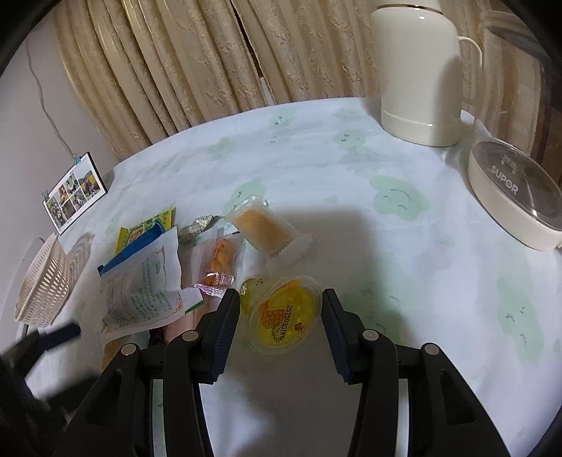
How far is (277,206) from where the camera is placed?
0.202m

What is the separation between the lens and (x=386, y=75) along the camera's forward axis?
18.6 cm

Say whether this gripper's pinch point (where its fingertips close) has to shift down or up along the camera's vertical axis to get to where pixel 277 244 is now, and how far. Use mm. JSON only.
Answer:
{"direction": "up", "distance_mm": 33}

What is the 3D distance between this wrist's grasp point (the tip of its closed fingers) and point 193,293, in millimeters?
61

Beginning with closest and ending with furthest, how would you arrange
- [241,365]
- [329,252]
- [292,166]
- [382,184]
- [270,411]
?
[270,411]
[241,365]
[329,252]
[382,184]
[292,166]

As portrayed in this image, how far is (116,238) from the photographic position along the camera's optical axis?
26.7 cm

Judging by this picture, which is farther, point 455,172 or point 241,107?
point 241,107

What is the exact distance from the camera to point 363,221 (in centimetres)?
16.2

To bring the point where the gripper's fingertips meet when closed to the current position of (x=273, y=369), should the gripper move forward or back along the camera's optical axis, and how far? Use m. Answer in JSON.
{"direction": "back", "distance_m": 0.019}

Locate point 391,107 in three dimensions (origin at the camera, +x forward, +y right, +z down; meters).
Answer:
(0.214, 0.145, -0.171)

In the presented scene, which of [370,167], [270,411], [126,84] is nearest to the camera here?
[270,411]

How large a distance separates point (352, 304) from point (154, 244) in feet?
0.550

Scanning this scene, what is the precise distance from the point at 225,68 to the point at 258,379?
2.933ft

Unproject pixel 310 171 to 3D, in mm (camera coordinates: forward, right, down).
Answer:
(226, 34, -74)

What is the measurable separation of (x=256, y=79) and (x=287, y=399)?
87.4 cm

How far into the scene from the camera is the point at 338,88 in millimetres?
655

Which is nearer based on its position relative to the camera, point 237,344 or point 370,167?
point 237,344

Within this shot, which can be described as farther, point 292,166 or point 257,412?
point 292,166

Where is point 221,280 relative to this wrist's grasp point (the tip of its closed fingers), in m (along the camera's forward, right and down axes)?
(0.018, -0.042, -0.008)

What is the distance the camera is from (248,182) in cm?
24.3

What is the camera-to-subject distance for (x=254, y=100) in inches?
27.23

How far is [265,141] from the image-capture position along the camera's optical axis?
305 mm

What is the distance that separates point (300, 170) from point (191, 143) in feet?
0.981

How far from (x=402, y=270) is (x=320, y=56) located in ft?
2.709

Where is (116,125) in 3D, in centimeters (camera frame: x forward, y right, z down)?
(85.9, -94.0, -65.9)

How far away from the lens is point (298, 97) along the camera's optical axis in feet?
2.071

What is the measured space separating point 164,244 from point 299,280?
0.122 meters
